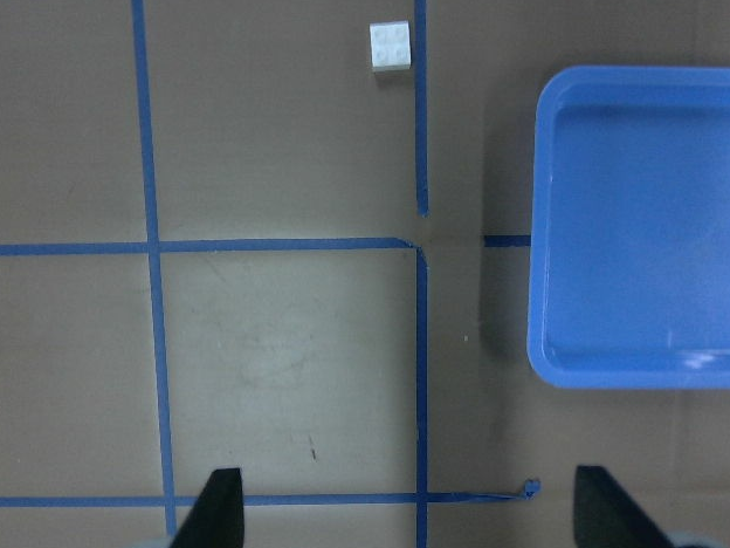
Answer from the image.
From the lens, the spot at x=41, y=319 is about 483 mm away.
The camera's distance to the spot at x=689, y=335 comes out to 480 mm.
From the lens, the spot at x=239, y=330 is about 483 mm away.
The distance from the camera to the spot at x=443, y=287 is 478 mm.
The spot at x=241, y=258 and the spot at x=443, y=287 are 180 mm apart.
The distance between the lens and the spot at x=528, y=307 is 479 mm.
The distance of the spot at x=415, y=511 from the spot at x=528, y=307 is about 216 mm.
